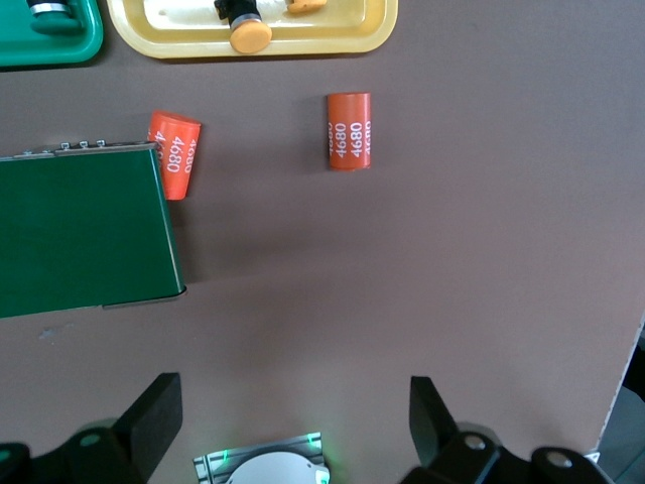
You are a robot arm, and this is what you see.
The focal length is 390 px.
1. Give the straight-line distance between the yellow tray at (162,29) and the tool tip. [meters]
0.366 meters.
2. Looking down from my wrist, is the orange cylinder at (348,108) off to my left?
No.
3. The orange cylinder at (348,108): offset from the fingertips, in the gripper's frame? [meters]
0.037 meters right, 0.170 meters up and 0.258 meters forward.
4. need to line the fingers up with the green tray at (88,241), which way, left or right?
Left.
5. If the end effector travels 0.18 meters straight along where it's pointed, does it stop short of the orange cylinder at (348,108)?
Yes.
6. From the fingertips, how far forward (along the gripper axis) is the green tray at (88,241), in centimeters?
21.1 centimeters.
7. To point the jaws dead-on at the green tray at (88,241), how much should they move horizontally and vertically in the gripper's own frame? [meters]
0.212 meters left and 0.038 meters up.
